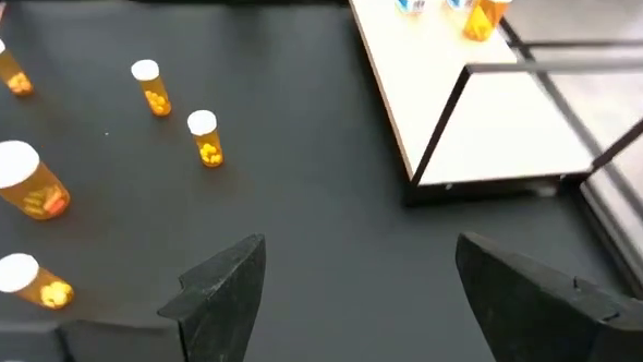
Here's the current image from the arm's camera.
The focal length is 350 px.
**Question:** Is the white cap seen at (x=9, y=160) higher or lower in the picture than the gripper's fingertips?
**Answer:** higher

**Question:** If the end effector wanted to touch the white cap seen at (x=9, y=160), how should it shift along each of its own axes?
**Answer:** left: 279 mm, then down: 29 mm, then forward: 187 mm

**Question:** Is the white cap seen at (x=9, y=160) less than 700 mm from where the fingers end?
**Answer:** yep

